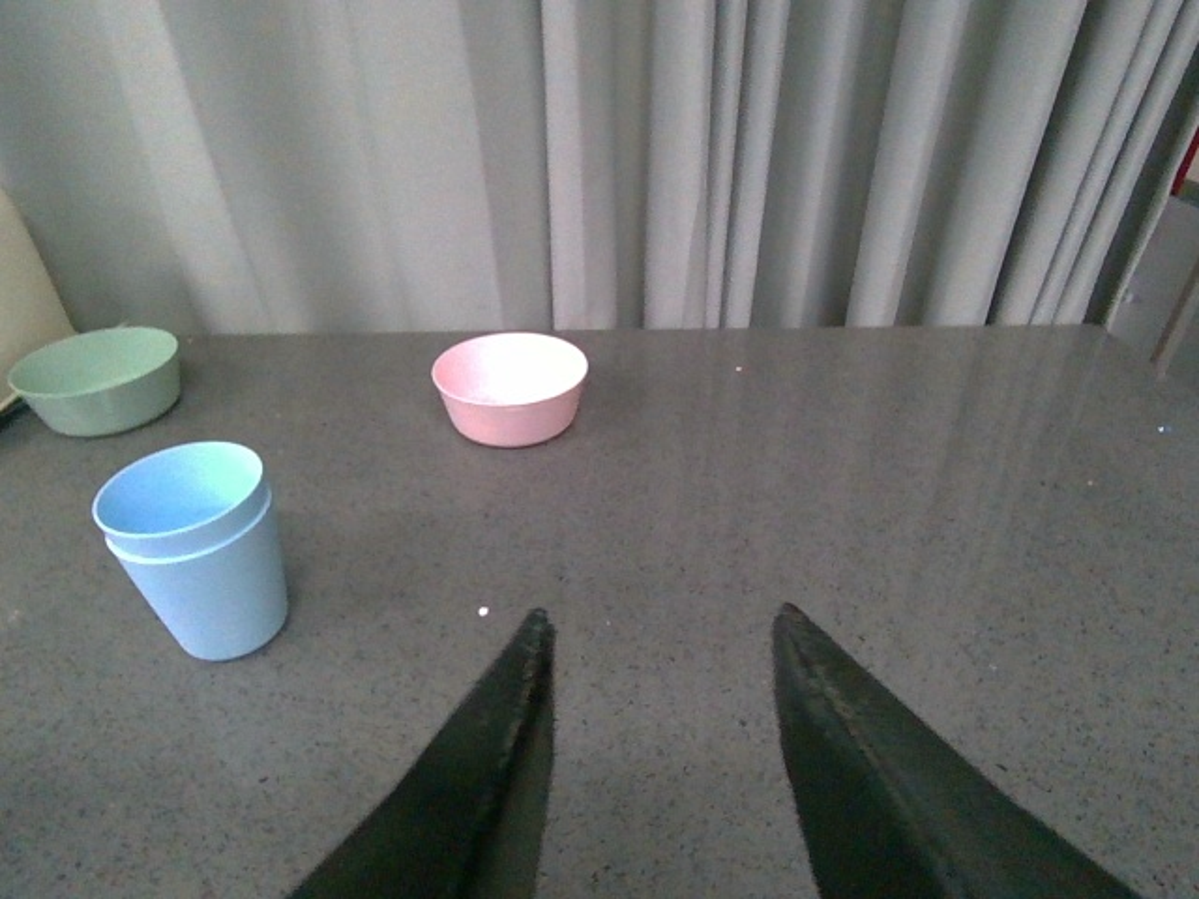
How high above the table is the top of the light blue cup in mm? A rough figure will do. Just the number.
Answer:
92
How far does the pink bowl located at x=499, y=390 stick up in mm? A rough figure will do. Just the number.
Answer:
43
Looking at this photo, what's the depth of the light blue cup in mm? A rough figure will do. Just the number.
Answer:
337
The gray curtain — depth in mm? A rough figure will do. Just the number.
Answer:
644
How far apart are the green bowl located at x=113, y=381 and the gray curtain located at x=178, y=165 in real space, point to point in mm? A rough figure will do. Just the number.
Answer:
196
